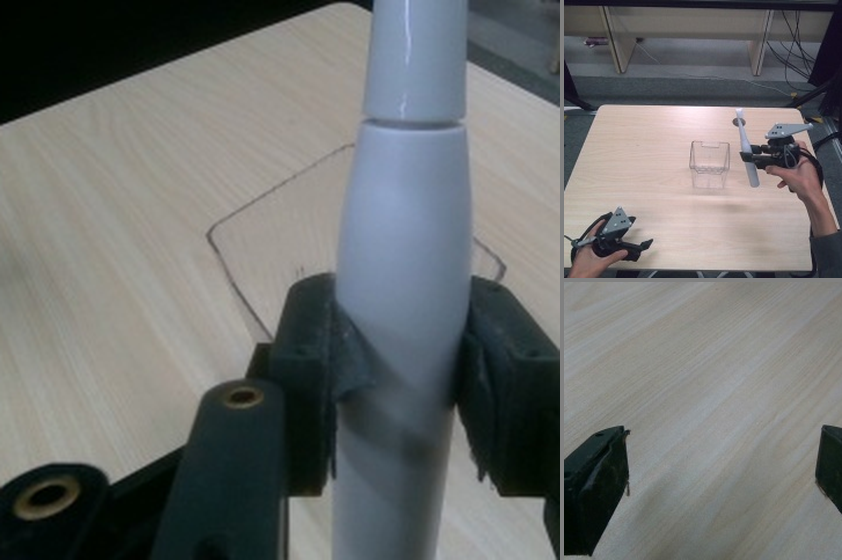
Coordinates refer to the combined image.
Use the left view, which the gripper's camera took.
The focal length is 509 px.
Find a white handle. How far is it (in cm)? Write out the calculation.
Position in the image: (405, 257)
Opposite edges: (336, 278), (470, 281)
Apparent span = √((470 − 336)² + (281 − 278)²) = 134 px
Actual span ≈ 2.3 cm
Depth = focal length × actual span / apparent span = 509 × 2.3 / 134 = 8.7 cm
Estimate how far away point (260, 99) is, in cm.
50.4
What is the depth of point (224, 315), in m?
0.339
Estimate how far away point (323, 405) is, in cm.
7.3
